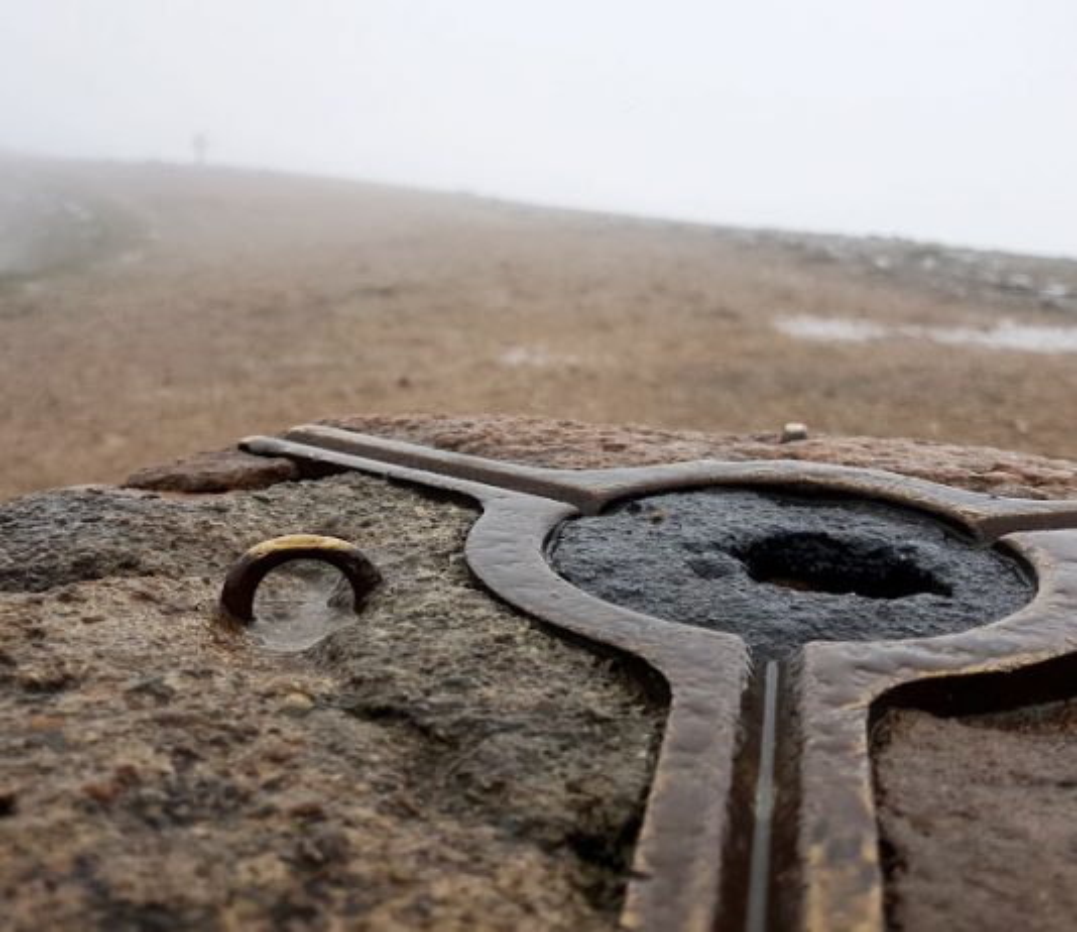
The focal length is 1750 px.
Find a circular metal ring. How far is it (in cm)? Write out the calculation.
Location: (287, 553)
Edges: (224, 584), (366, 557)
Size in the image = √((366 − 224)² + (584 − 557)²) = 145 px
Physical size ≈ 5.1 cm
Depth = focal length × physical size / size in the image = 1750 × 5.1 / 145 = 61.6 cm
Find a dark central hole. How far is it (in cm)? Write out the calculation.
Location: (838, 567)
Edges: (737, 553), (950, 590)
Size in the image = √((950 − 737)² + (590 − 553)²) = 216 px
Physical size ≈ 8.6 cm
Depth = focal length × physical size / size in the image = 1750 × 8.6 / 216 = 69.7 cm
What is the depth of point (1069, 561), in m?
0.650
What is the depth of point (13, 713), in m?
0.549
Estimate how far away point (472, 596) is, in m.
0.634
